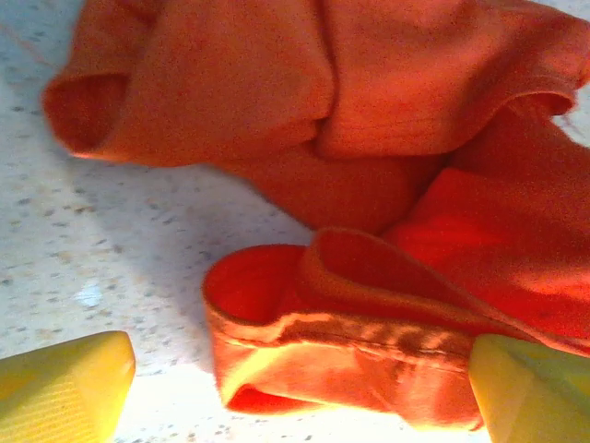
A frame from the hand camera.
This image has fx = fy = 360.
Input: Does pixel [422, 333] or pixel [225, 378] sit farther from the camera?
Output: Pixel [225, 378].
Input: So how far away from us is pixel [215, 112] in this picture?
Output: 0.123 m.
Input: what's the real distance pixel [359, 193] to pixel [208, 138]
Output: 0.086 m.
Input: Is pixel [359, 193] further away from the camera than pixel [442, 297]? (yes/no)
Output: Yes.
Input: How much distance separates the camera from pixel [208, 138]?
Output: 0.125 m.
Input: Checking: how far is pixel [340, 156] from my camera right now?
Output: 0.168 m.
